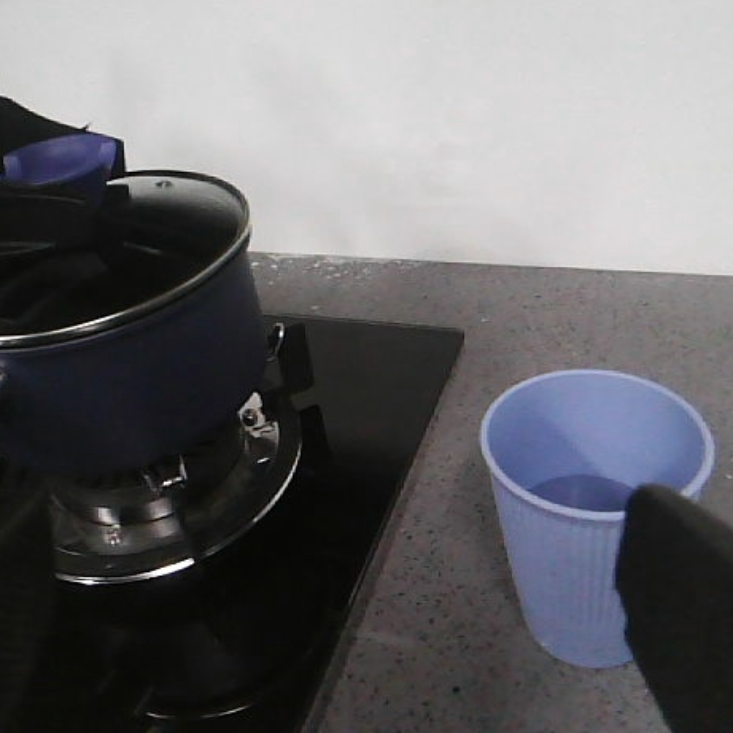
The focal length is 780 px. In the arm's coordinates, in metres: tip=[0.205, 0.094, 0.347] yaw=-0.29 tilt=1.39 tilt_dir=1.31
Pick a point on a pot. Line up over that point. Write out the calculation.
Pot: pixel (116, 382)
Spot straight below the gripper: below the picture
Error right in the picture ≈ -0.105 m
Error up in the picture ≈ 0.181 m
Picture right, in the arm's axes = (cos(yaw), sin(yaw)) = (cos(-0.29), sin(-0.29)) = (0.958, -0.286)
Picture up, in the arm's axes = (-sin(yaw), cos(yaw)) = (0.286, 0.958)
Move = error right × picture right + error up × picture up = -0.105 × (0.958, -0.286) + 0.181 × (0.286, 0.958) = (-0.049, 0.203) m
Target = tip + move = (0.205, 0.094) + (-0.049, 0.203) = (0.156, 0.297) m
Distance to move = √((-0.049)² + 0.203²) = 0.209 m
Lined up already (within 0.02 m)? 0.209 ≥ 0.02, so no
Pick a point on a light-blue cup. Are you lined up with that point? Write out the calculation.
Light-blue cup: pixel (579, 525)
Spot straight below the gripper: below the picture
Error right in the picture ≈ 0.060 m
Error up in the picture ≈ 0.106 m
Picture right, in the arm's axes = (cos(yaw), sin(yaw)) = (cos(-0.29), sin(-0.29)) = (0.958, -0.286)
Picture up, in the arm's axes = (-sin(yaw), cos(yaw)) = (0.286, 0.958)
Move = error right × picture right + error up × picture up = 0.060 × (0.958, -0.286) + 0.106 × (0.286, 0.958) = (0.088, 0.084) m
Target = tip + move = (0.205, 0.094) + (0.088, 0.084) = (0.293, 0.178) m
Distance to move = √(0.088² + 0.084²) = 0.122 m
Lined up (within 0.02 m)? 0.122 ≥ 0.02, so no
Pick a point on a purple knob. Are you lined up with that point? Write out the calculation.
Purple knob: pixel (61, 161)
Spot straight below the gripper: below the picture
Error right in the picture ≈ -0.126 m
Error up in the picture ≈ 0.262 m
Picture right, in the arm's axes = (cos(yaw), sin(yaw)) = (cos(-0.29), sin(-0.29)) = (0.958, -0.286)
Picture up, in the arm's axes = (-sin(yaw), cos(yaw)) = (0.286, 0.958)
Move = error right × picture right + error up × picture up = -0.126 × (0.958, -0.286) + 0.262 × (0.286, 0.958) = (-0.046, 0.287) m
Target = tip + move = (0.205, 0.094) + (-0.046, 0.287) = (0.159, 0.381) m
Distance to move = √((-0.046)² + 0.287²) = 0.291 m
Lined up (within 0.02 m)? 0.291 ≥ 0.02, so no
